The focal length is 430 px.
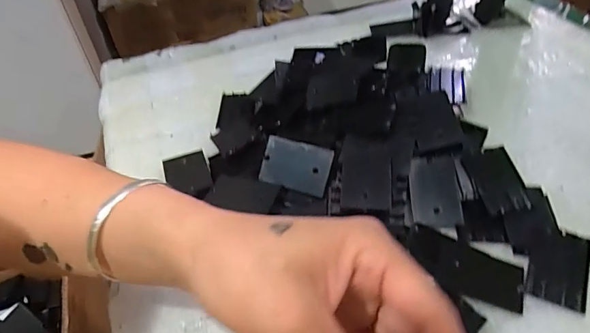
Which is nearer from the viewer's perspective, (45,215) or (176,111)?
(45,215)

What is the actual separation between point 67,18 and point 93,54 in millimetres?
121

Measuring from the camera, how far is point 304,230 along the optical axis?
0.173m

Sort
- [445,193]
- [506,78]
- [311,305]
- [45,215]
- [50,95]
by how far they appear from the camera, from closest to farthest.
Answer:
[311,305] → [45,215] → [445,193] → [506,78] → [50,95]

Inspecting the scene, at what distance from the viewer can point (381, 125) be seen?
0.345 metres

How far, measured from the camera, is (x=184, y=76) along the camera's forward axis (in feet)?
1.577

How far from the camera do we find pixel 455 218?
1.030 feet

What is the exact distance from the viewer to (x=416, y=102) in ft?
1.202

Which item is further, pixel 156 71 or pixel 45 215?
pixel 156 71

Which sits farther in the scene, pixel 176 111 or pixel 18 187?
pixel 176 111

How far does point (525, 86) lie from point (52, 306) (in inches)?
39.25

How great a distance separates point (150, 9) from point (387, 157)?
4.087 ft

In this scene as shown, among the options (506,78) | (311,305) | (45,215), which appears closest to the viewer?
(311,305)

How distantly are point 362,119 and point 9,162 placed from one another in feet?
0.815

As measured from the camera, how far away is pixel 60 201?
225 mm

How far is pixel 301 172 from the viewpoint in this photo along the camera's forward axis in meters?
0.336

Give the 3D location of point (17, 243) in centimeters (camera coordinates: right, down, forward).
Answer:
(-15.0, 4.1, 23.1)

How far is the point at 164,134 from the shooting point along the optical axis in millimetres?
412

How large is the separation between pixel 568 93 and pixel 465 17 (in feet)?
0.538

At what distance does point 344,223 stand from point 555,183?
9.84 inches

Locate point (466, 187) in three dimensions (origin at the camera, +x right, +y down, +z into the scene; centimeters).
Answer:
(13.0, 1.6, 32.6)

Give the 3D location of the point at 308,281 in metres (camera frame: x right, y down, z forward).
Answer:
(0.005, 0.044, 0.163)

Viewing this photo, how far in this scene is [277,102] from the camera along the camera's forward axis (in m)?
0.397
